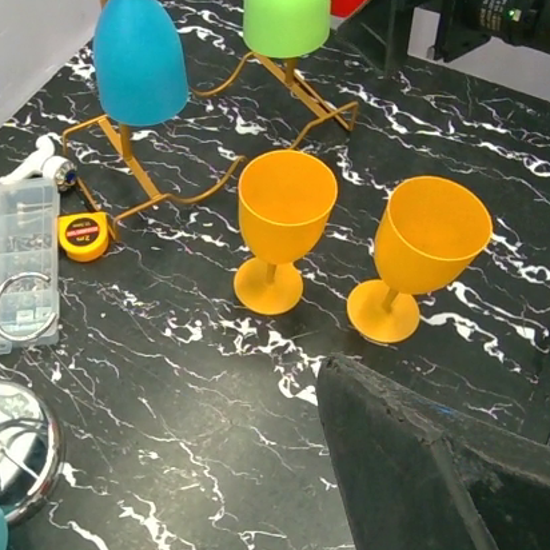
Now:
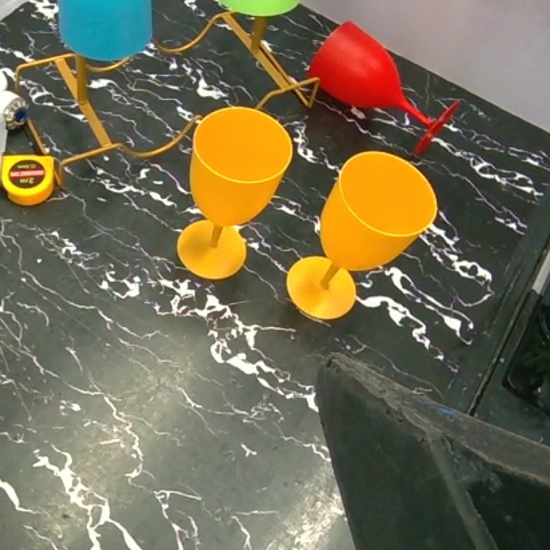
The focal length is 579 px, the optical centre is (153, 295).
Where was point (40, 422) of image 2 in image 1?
[121, 473]
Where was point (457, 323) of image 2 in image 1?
[530, 332]
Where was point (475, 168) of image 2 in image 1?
[531, 168]
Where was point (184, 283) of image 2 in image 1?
[245, 322]
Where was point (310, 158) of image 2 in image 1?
[356, 180]
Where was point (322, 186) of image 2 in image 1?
[372, 207]
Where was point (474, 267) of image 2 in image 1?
[542, 271]
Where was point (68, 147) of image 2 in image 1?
[118, 201]
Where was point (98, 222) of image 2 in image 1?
[154, 271]
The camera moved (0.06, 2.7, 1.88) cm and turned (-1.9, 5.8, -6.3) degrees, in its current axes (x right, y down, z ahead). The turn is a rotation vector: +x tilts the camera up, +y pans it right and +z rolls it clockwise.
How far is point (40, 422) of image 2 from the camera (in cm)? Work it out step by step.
Match in image 1: (121, 473)
Lens distortion: small
Corrected for the turn = (121, 473) rotated by (1.9, -5.8, 6.3) degrees = (44, 446)
Disparity in y = 446 − 422 = 24 px
Pixels from centre = 446 − 295 = 151 px
Depth = (focal length × move down − pixels from centre × move ahead) ÷ disparity = (579 × 2.7 − 151 × 1.88) ÷ 24 = (1563.3 − 283.88) ÷ 24 = 1279.42 ÷ 24 = 53.3 cm
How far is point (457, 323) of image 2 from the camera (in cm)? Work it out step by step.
Match in image 1: (530, 332)
Lens distortion: small
Corrected for the turn = (530, 332) rotated by (1.9, -5.8, 6.3) degrees = (446, 347)
Disparity in y = 347 − 323 = 24 px
Pixels from centre = 347 − 295 = 52 px
Depth = (focal length × move down − pixels from centre × move ahead) ÷ disparity = (579 × 2.7 − 52 × 1.88) ÷ 24 = (1563.3 − 97.76) ÷ 24 = 1465.54 ÷ 24 = 61.1 cm
